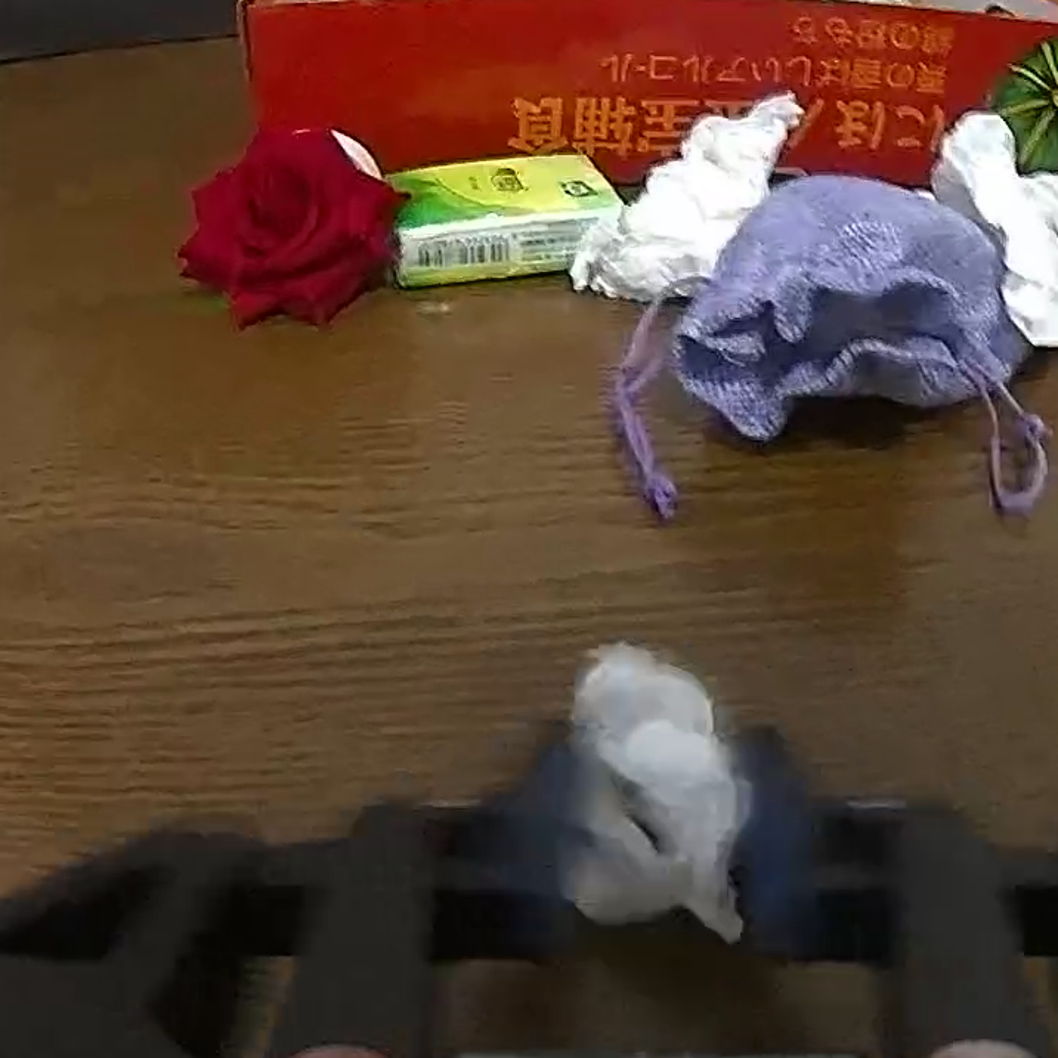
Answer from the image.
Q1. Is the rose seen at (287, 226) nearer the camera than the orange cardboard box seen at (640, 27), or is it the reverse?
A1. The rose.

Q2. Could you check which is nearer to the camera, the green packet seen at (501, 213) or the purple pouch seen at (854, 287)?
A2. The purple pouch.

Q3. The green packet seen at (501, 213) — how wide is it in reality?
A3. 0.06 metres.

